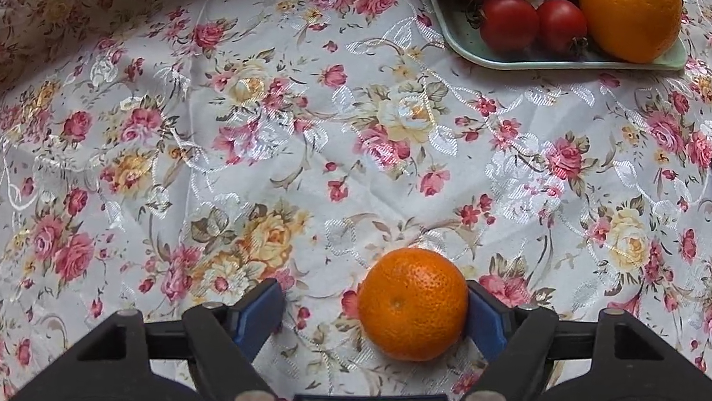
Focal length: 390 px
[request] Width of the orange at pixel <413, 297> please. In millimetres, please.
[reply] 36 millimetres
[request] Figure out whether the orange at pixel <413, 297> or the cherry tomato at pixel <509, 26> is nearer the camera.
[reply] the orange
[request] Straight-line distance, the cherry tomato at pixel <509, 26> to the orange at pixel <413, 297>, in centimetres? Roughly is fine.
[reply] 14 centimetres
